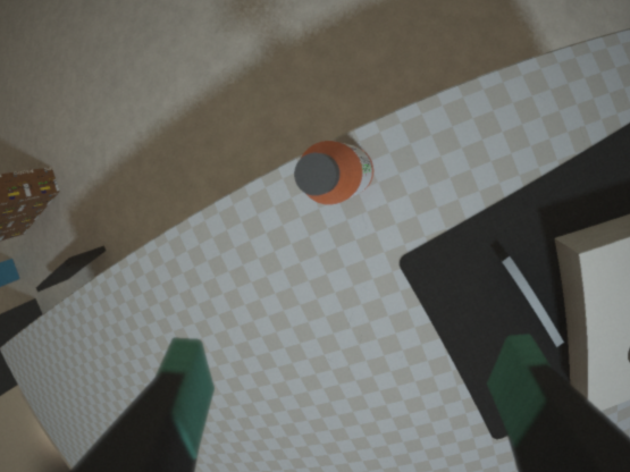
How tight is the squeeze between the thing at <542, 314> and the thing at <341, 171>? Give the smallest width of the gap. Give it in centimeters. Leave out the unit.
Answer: 14.9
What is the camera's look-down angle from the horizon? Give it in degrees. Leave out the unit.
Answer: 70
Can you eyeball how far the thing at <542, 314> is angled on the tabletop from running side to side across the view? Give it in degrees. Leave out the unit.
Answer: 47
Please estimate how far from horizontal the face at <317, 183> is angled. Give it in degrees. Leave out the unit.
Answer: 0
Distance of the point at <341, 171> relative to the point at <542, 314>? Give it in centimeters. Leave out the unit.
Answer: 24.7
